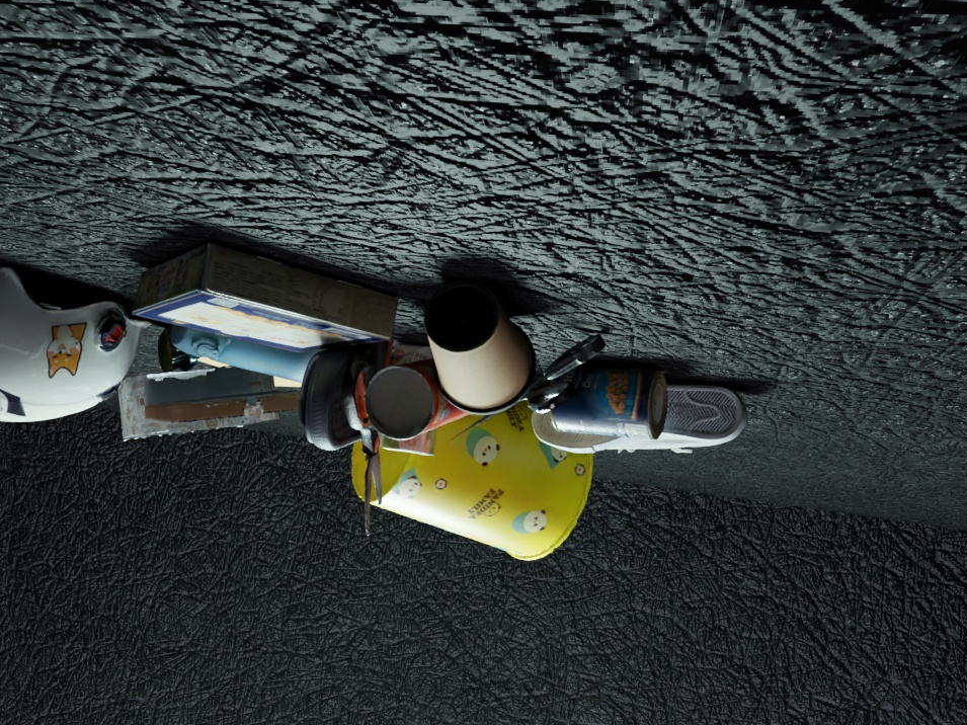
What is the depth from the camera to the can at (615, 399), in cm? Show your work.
Edge pixels: (548, 413), (664, 419)
True span across the view: about 12.5 cm
Span in the image = sqrt((664 - 548)^2 + (419 - 413)^2) = 116 px
Focal length: about 930 px
Depth = focal length * true span / span in the image = 930 * 12.5 / 116 = 100.2 cm
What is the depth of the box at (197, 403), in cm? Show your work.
Edge pixels: (119, 412), (298, 392)
True span across the view: about 22.0 cm
Span in the image = sqrt((298 - 119)^2 + (412 - 392)^2) = 180 px
Depth = focal length * true span / span in the image = 930 * 22.0 / 180 = 113.7 cm
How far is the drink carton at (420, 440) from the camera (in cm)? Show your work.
Edge pixels: (419, 346), (408, 452)
True span across the view: about 12.1 cm
Span in the image = sqrt((419 - 408)^2 + (452 - 346)^2) = 107 px
Depth = focal length * true span / span in the image = 930 * 12.1 / 107 = 105.2 cm
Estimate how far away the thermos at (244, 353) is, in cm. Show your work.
Edge pixels: (170, 342), (308, 365)
True span across the view: about 15.3 cm
Span in the image = sqrt((308 - 170)^2 + (365 - 342)^2) = 140 px
Depth = focal length * true span / span in the image = 930 * 15.3 / 140 = 101.6 cm
